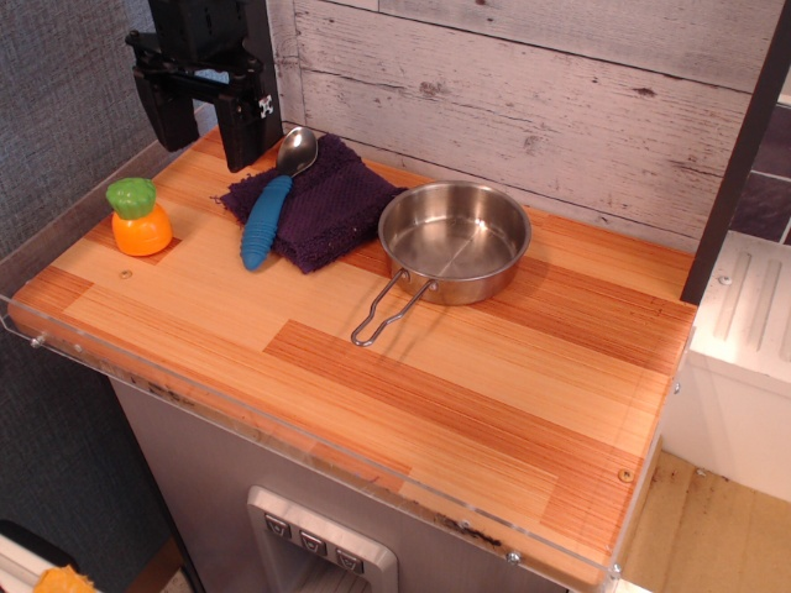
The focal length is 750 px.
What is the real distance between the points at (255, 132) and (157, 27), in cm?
7.7
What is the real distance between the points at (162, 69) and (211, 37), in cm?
5.2
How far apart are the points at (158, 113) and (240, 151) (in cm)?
6.4
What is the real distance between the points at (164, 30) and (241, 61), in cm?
4.5
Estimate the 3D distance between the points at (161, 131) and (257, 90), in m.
0.085
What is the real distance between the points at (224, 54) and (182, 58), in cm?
2.3
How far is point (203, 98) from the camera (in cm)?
43.6
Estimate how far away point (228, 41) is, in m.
0.428
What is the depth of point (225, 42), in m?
0.427
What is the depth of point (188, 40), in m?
0.406
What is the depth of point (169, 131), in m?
0.467
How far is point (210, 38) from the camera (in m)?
0.417
